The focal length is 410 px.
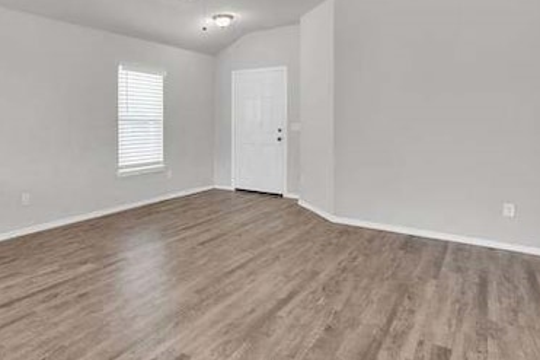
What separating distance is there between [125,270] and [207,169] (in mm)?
4070

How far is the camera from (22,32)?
3995 mm

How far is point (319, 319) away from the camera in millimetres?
2789

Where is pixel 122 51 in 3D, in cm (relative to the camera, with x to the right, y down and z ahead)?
(-207, -180, 536)

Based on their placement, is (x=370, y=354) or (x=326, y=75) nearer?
(x=370, y=354)

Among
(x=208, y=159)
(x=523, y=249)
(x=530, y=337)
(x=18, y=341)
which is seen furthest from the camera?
(x=208, y=159)

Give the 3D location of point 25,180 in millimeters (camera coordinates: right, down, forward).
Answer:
(-2754, 12, 4235)

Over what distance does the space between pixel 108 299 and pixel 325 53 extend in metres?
3.91

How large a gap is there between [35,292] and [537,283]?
3.82 m

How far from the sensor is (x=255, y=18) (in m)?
5.80

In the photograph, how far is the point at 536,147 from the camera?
4287 mm

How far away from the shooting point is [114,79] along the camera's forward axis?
527cm

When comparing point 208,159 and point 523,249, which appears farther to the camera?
point 208,159

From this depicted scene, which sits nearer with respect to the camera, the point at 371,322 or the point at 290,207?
the point at 371,322

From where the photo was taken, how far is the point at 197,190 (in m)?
7.12

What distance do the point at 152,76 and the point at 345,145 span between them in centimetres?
302

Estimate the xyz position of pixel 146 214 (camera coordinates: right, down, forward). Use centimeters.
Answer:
(-168, 47, 538)

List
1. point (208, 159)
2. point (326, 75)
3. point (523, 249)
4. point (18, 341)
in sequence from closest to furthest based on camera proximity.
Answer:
point (18, 341) → point (523, 249) → point (326, 75) → point (208, 159)

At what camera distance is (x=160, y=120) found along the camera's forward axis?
6.21m

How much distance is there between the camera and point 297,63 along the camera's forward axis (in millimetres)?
6410

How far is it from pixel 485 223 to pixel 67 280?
13.0 feet

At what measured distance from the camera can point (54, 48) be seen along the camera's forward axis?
14.4 ft

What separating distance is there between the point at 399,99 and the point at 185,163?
3.55m
